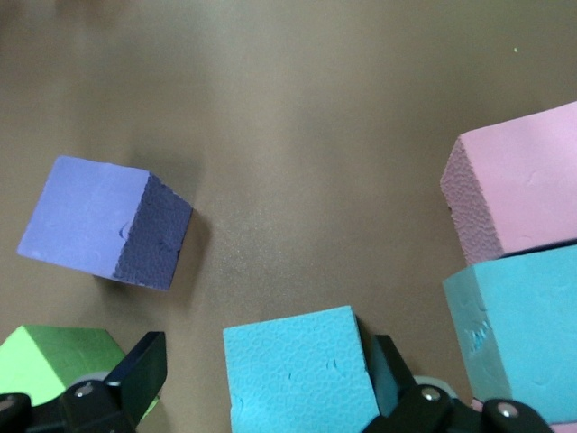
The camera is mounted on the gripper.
The Euclidean distance from the gripper fingertips to the pink cube at (509, 176) is 13.5 centimeters.
From the hand's current position, the blue cube at (106, 220) is to the left.
The distance separating the light blue block at (299, 379) from the fingertips is 2.8 centimeters.
